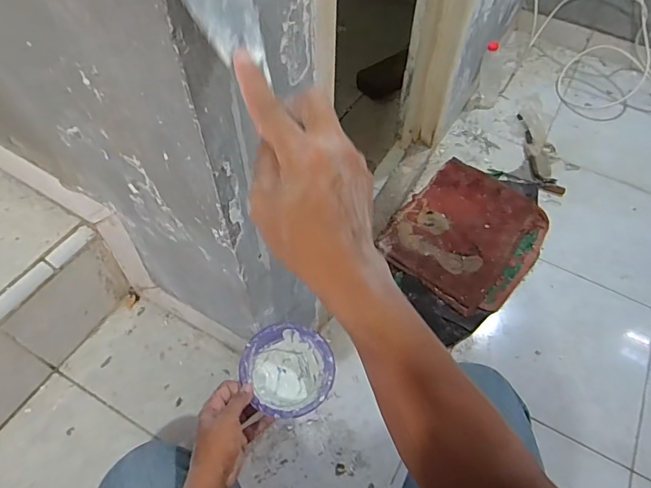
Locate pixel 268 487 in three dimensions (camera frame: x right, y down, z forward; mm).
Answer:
(-103, 447, 842)

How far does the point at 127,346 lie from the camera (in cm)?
79.9

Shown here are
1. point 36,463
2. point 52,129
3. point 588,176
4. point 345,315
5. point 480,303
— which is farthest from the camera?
point 588,176

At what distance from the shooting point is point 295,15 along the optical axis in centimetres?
40.5

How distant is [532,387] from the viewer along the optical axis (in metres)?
0.940

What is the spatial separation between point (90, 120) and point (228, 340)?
0.456m

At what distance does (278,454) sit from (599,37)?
69.66 inches

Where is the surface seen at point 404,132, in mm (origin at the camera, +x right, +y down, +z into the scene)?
(236, -329, 1326)

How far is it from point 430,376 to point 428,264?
2.625 feet

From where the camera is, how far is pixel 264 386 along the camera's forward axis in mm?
663

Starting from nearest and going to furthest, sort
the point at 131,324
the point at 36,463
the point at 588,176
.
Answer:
the point at 36,463
the point at 131,324
the point at 588,176

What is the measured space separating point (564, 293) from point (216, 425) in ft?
2.923

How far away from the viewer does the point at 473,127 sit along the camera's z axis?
144.4 centimetres

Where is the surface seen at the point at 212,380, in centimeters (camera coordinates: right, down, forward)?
(-18.7, 22.7, 77.0)

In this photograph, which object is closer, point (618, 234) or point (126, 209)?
point (126, 209)

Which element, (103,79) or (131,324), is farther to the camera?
(131,324)

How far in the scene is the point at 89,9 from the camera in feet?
1.079

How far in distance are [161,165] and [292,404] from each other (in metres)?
0.390

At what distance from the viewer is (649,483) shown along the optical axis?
2.697 feet

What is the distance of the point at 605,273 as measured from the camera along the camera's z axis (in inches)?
44.11

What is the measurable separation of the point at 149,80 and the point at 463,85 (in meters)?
1.129

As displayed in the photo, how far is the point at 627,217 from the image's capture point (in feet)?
3.918

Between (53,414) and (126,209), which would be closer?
(126,209)
